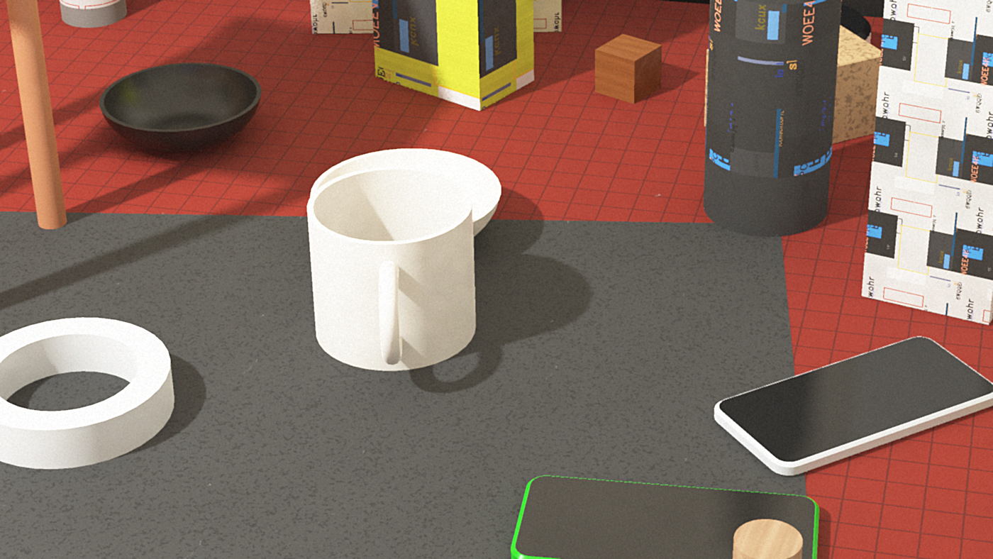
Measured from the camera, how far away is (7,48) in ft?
5.061

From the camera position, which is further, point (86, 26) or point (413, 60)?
point (86, 26)

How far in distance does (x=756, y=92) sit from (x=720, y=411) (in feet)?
0.730

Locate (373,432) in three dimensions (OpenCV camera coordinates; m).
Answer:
(-0.064, 0.079, 1.107)

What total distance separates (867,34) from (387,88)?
0.331 m

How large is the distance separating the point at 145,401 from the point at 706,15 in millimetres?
637

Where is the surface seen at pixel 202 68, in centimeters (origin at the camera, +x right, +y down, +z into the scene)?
(-19.9, -14.3, 144.1)

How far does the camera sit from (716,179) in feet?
4.200

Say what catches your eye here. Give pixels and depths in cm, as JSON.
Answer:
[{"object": "mug", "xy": [392, 280], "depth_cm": 110.6}, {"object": "phone", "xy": [854, 405], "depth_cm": 110.5}]

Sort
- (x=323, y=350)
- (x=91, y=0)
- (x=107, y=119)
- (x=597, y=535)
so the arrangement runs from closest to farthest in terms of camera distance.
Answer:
1. (x=597, y=535)
2. (x=323, y=350)
3. (x=107, y=119)
4. (x=91, y=0)

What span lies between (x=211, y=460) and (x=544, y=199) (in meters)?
0.329

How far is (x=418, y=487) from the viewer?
41.86 inches

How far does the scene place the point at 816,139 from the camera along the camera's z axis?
1.256 m

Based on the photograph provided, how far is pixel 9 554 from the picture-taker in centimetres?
102.2

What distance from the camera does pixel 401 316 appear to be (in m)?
1.141

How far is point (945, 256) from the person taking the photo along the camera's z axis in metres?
1.179

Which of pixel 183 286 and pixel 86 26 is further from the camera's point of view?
pixel 86 26

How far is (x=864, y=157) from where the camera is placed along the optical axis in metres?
1.367
